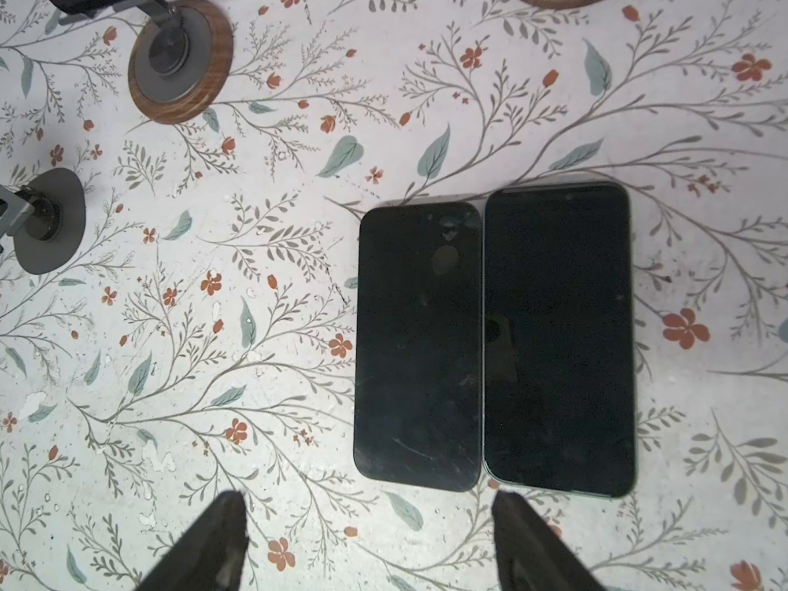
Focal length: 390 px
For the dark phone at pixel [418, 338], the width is 0.07 m.
